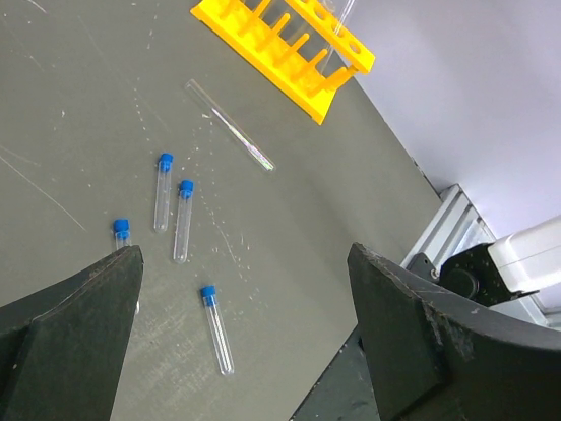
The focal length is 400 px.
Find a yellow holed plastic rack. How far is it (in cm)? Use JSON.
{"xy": [257, 41], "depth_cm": 55.4}
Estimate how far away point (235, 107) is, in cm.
50.6
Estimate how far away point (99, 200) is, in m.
0.371
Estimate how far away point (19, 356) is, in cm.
7.1
